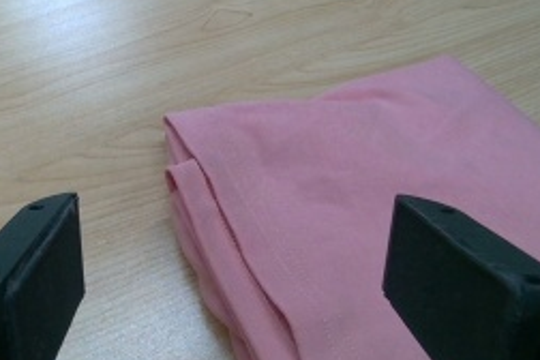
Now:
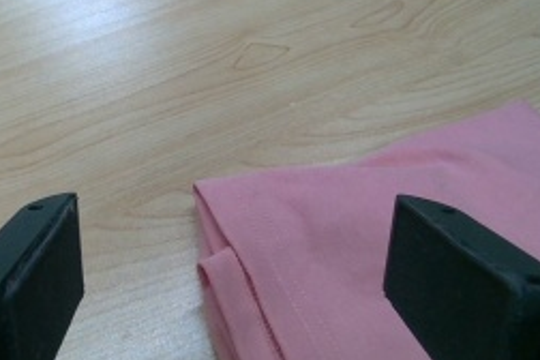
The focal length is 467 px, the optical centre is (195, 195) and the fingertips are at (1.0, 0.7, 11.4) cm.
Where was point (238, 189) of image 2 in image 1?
[203, 118]
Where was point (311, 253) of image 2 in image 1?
[264, 167]
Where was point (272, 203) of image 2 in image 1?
[231, 128]
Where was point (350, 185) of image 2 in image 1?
[298, 112]
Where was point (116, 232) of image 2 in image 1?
[95, 160]
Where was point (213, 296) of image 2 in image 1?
[179, 196]
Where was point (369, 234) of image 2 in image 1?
[313, 151]
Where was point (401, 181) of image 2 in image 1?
[342, 110]
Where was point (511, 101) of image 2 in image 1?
[441, 57]
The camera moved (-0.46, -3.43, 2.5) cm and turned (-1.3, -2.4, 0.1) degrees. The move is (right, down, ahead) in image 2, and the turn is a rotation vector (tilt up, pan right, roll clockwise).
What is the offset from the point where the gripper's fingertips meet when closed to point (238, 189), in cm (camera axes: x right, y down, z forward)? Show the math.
Match in image 1: (203, 118)
Lens distortion: small
Without the rotation = (203, 118) rotated by (1.3, 2.4, -0.1) degrees = (223, 107)
Disparity in y = 107 - 189 = -82 px
Pixels from centre = 107 - 195 = -88 px
Depth = (focal length × move down - pixels from centre × move ahead) / disparity = (467 × (-3.43) - (-88) × 2.5) / (-82) = (-1601.81 - (-220)) / (-82) = -1381.81 / (-82) = 16.9 cm
Right of the camera = (x - centre x) × depth / focal length = (238 - 195) × 16.9 / 467 = 1.6 cm
Down from the camera = (y - centre y) × depth / focal length = (189 - 195) × 16.9 / 467 = -0.2 cm
Offset = (right, down, depth) - fingertips = (1.6, -0.2, 16.9) - (1.0, 0.7, 11.4) = (0.6, -0.9, 5.5) cm
Would closing now pinch that exact spot? no
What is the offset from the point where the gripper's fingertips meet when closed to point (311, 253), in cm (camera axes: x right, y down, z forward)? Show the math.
Match in image 1: (264, 167)
Lens distortion: small
Without the rotation = (264, 167) rotated by (1.3, 2.4, -0.1) degrees = (284, 156)
Disparity in y = 156 - 253 = -97 px
Pixels from centre = 156 - 195 = -39 px
Depth = (focal length × move down - pixels from centre × move ahead) / disparity = (467 × (-3.43) - (-39) × 2.5) / (-97) = (-1601.81 - (-97.5)) / (-97) = -1504.31 / (-97) = 15.5 cm
Right of the camera = (x - centre x) × depth / focal length = (311 - 195) × 15.5 / 467 = 3.9 cm
Down from the camera = (y - centre y) × depth / focal length = (253 - 195) × 15.5 / 467 = 1.9 cm
Offset = (right, down, depth) - fingertips = (3.9, 1.9, 15.5) - (1.0, 0.7, 11.4) = (2.9, 1.2, 4.1) cm
Would closing now pinch that exact spot? no
